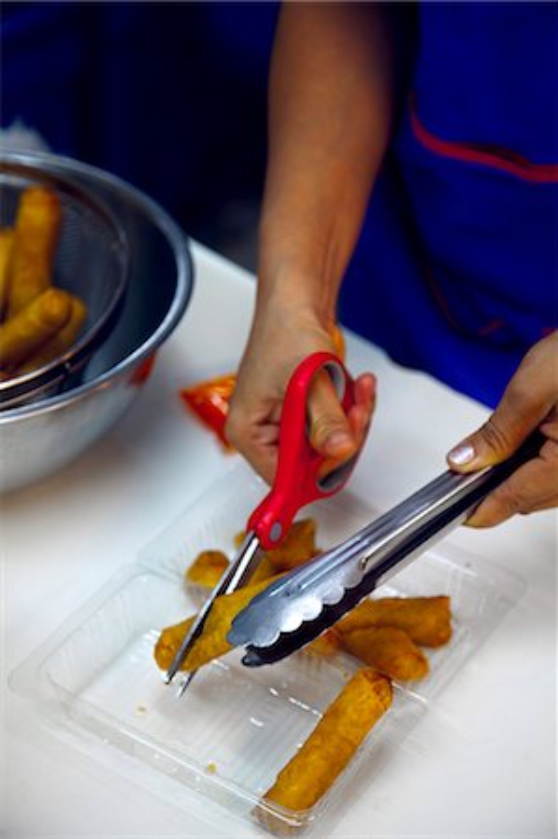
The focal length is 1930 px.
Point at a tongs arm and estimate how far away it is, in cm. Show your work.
Pixel: (362, 563)
Edge pixels: (232, 642), (542, 437)
Span in the image = √((542 − 232)² + (642 − 437)²) = 372 px
Physical span ≈ 17.0 cm
Depth = focal length × physical span ÷ span in the image = 1930 × 17.0 ÷ 372 = 88.2 cm
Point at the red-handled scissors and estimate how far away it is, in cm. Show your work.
Pixel: (284, 487)
Edge pixels: (180, 692), (340, 360)
Span in the image = √((340 − 180)² + (692 − 360)²) = 369 px
Physical span ≈ 18.6 cm
Depth = focal length × physical span ÷ span in the image = 1930 × 18.6 ÷ 369 = 97.3 cm
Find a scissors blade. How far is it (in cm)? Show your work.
Pixel: (221, 588)
Edge pixels: (167, 683), (256, 537)
Span in the image = √((256 − 167)² + (683 − 537)²) = 171 px
Physical span ≈ 8.4 cm
Depth = focal length × physical span ÷ span in the image = 1930 × 8.4 ÷ 171 = 94.8 cm
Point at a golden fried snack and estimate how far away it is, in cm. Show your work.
Pixel: (331, 742)
Edge pixels: (265, 821), (383, 675)
Span in the image = √((383 − 265)² + (821 − 675)²) = 188 px
Physical span ≈ 8.7 cm
Depth = focal length × physical span ÷ span in the image = 1930 × 8.7 ÷ 188 = 89.3 cm
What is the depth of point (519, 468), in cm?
94.2
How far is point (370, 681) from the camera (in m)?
0.913
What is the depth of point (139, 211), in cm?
112.6
